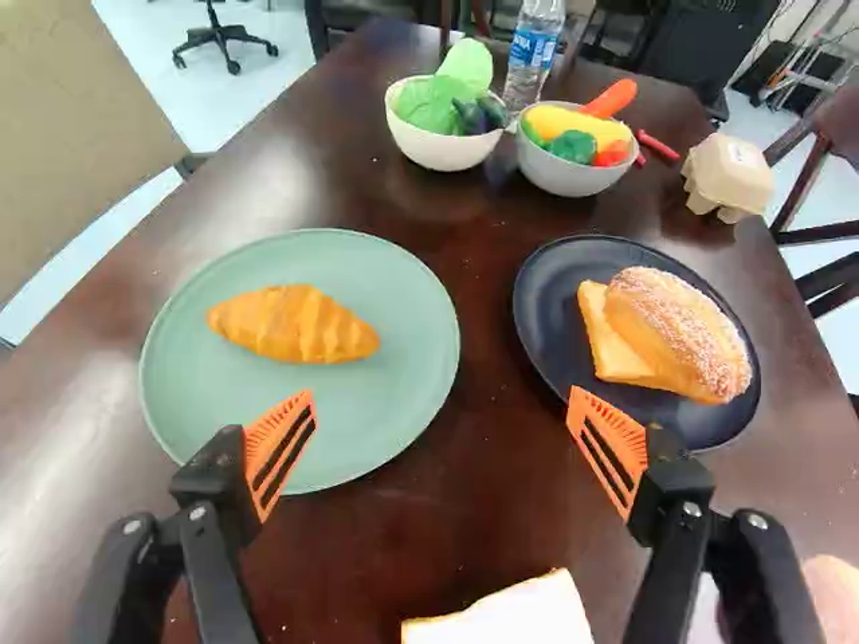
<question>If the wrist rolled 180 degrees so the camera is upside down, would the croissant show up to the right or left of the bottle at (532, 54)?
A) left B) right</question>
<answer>B</answer>
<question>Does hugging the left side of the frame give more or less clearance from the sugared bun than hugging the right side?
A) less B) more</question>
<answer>B</answer>
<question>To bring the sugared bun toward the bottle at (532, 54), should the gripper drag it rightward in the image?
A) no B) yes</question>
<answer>A</answer>
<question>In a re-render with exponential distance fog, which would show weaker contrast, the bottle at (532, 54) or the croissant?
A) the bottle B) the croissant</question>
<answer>A</answer>
